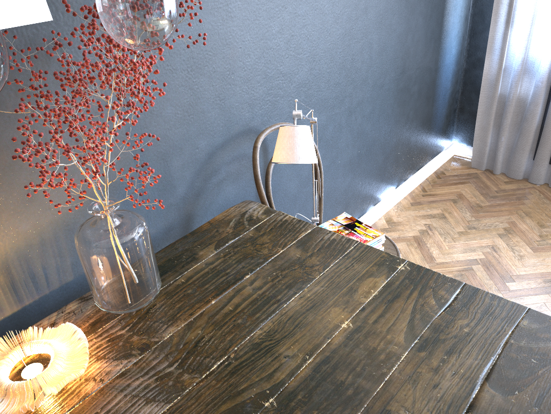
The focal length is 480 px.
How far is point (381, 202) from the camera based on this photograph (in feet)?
9.51

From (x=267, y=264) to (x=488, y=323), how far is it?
60cm

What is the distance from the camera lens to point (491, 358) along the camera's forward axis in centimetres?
105

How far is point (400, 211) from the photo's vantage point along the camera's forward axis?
2.95 m

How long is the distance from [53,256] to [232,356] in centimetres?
63

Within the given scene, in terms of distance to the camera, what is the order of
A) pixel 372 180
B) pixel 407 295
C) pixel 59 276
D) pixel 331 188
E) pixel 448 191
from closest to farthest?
1. pixel 407 295
2. pixel 59 276
3. pixel 331 188
4. pixel 372 180
5. pixel 448 191

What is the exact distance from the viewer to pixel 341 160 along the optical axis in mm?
2430

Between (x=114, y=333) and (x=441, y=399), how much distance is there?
0.78 m

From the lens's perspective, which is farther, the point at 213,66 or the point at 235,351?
the point at 213,66

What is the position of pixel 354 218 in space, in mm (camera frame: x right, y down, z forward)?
(320, 16, 1939)

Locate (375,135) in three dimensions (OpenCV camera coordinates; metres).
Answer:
(0.55, -0.44, 2.62)

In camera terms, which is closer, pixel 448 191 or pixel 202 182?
pixel 202 182

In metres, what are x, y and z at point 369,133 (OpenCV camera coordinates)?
(0.51, -0.44, 2.57)

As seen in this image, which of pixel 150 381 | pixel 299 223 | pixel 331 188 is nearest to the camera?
pixel 150 381

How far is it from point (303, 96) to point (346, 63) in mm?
336

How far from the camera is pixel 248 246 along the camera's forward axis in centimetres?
147

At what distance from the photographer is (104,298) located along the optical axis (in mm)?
1203

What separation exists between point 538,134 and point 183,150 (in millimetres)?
2444

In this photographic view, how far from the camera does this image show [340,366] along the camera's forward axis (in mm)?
1059

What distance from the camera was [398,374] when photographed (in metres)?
1.03

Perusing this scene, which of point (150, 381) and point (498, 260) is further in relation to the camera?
point (498, 260)

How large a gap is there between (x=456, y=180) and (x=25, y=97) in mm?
2762

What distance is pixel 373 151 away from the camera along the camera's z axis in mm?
2656
